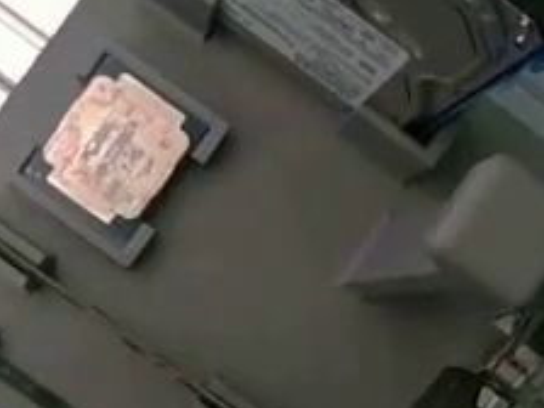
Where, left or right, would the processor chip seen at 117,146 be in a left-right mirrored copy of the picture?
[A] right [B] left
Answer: A
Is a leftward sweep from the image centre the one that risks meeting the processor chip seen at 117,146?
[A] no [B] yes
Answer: B
